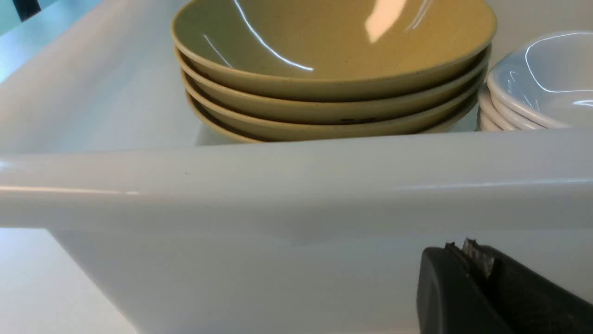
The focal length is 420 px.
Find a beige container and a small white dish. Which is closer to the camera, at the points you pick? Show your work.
Beige container: pixel (303, 50), depth ≈ 35.3 cm
Small white dish: pixel (540, 80), depth ≈ 25.4 cm
Compare the depths: 25.4 < 35.3
Closer: small white dish
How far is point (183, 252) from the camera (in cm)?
18.3
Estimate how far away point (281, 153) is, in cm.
15.0
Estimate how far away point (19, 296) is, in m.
0.278
